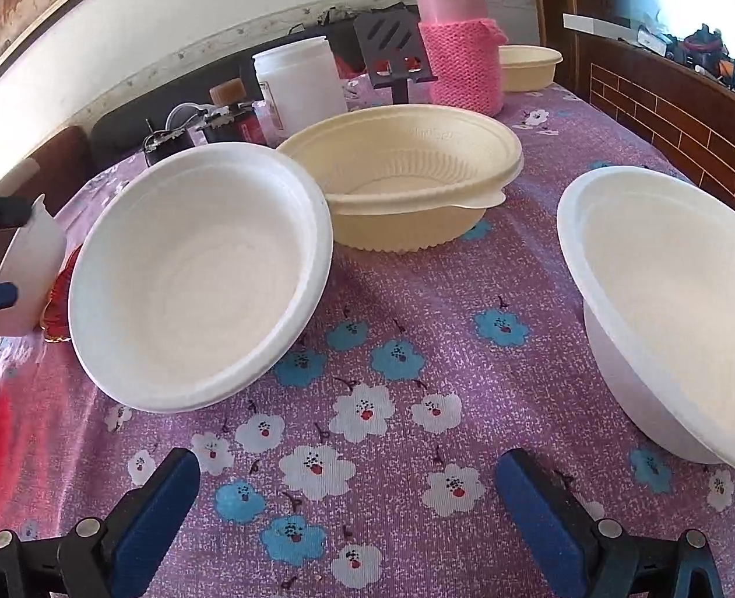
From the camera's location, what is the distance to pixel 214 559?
0.305ft

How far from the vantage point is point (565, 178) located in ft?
0.718

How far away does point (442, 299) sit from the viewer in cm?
16.0

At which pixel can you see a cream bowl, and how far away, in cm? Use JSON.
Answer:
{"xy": [406, 172], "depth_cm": 24.3}

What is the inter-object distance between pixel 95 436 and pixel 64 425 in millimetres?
39

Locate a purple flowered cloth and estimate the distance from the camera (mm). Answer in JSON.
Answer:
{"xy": [383, 557], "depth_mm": 90}

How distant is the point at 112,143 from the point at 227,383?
5.775 feet

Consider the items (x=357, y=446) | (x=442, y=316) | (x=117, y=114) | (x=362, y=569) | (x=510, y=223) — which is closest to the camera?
(x=362, y=569)

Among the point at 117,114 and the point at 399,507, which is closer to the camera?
the point at 399,507

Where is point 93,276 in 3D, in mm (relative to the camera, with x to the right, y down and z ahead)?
(-137, -17, 142)

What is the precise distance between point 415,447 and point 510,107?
371 mm

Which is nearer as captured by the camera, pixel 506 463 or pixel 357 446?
pixel 506 463

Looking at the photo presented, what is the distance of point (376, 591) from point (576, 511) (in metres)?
0.064

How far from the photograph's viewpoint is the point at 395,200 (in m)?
0.143

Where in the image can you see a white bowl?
[202, 277]

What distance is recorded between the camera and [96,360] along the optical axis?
0.120m

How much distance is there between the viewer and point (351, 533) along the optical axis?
97mm

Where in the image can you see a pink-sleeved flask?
(459,32)

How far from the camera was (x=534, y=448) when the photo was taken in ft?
0.343

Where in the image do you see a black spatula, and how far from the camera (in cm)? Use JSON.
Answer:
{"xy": [391, 41], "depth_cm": 26.2}

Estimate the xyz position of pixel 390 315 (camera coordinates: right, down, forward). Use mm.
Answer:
(10, 7, 158)

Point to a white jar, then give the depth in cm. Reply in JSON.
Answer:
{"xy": [298, 84], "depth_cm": 31.7}

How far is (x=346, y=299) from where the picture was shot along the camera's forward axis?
0.558ft
